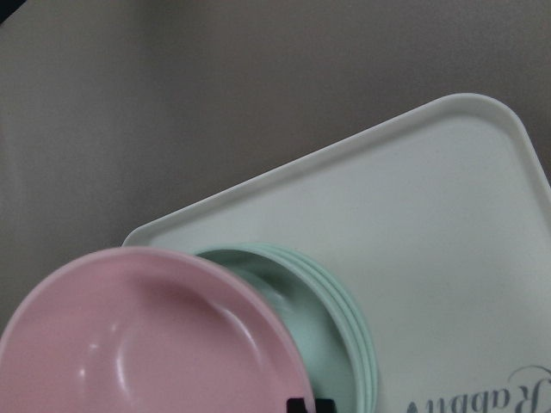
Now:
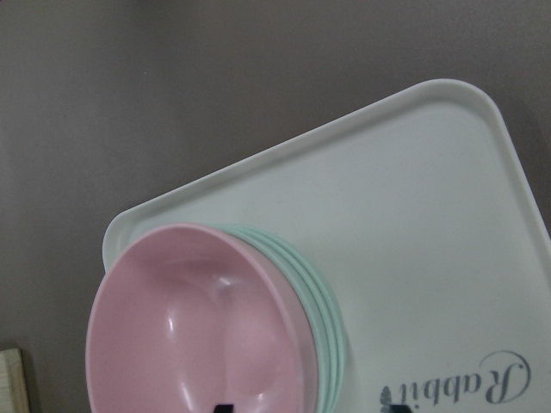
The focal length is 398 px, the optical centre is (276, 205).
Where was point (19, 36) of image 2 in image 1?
[30, 51]
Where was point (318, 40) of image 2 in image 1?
[335, 55]
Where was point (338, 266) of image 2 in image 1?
[361, 280]
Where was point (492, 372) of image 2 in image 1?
[521, 388]
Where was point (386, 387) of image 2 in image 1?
[412, 403]
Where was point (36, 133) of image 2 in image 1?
[49, 148]
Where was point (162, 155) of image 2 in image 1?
[178, 169]
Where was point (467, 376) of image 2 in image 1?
[495, 391]
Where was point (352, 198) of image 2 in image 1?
[374, 212]
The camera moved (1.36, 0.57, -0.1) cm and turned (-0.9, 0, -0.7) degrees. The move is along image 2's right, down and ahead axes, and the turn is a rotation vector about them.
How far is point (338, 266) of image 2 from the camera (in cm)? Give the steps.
Match in image 1: (361, 280)
Lens distortion: small
Without the rotation = (361, 280) rotated by (0.9, 0, 0.7) degrees = (360, 275)
Shift in x = 360 - 338 = 22 px
Pixels from centre = 360 - 276 = 84 px
Depth = (focal length * move right - pixels from centre * move ahead) / shift = (398 * 1.36 - 84 * (-0.1)) / 22 = (541.28 - (-8.4)) / 22 = 549.68 / 22 = 25.0 cm
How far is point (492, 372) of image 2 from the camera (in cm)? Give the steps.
Match in image 1: (521, 388)
Lens distortion: small
Without the rotation = (521, 388) rotated by (0.9, 0, 0.7) degrees = (517, 383)
Shift in x = 517 - 492 = 25 px
Pixels from centre = 517 - 276 = 241 px
Depth = (focal length * move right - pixels from centre * move ahead) / shift = (398 * 1.36 - 241 * (-0.1)) / 25 = (541.28 - (-24.1)) / 25 = 565.38 / 25 = 22.6 cm
